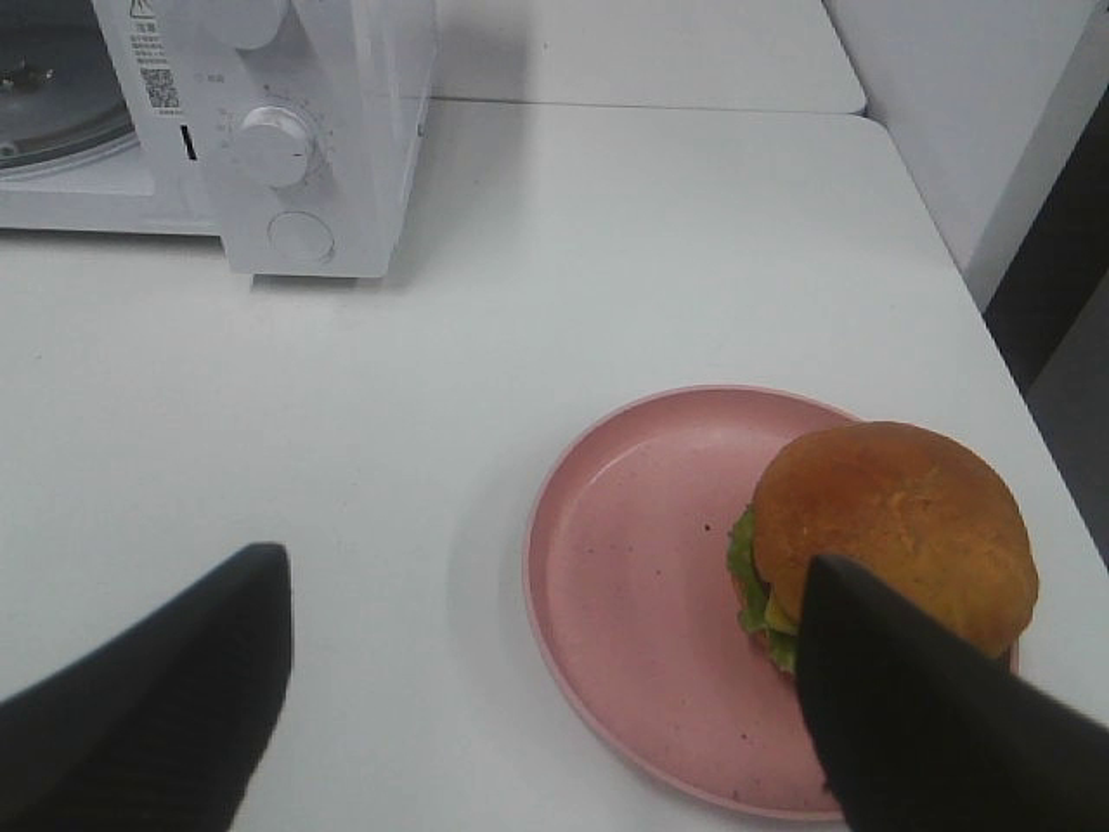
The estimated width of the round button at (302, 238) is 34 mm.
Measured from the camera, the burger is 316 mm away.
Looking through the camera, the microwave is about 418 mm away.
Of the round pink plate and the round button at (302, 238), the one with the larger depth is the round button.
The straight-line distance between the round pink plate at (633, 607) and the burger at (888, 494) is 117 mm.
